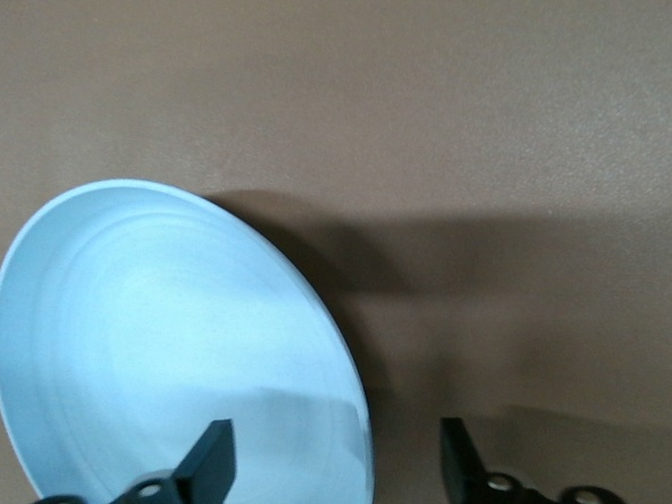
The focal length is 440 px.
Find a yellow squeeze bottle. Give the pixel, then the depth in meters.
I don't see a yellow squeeze bottle.
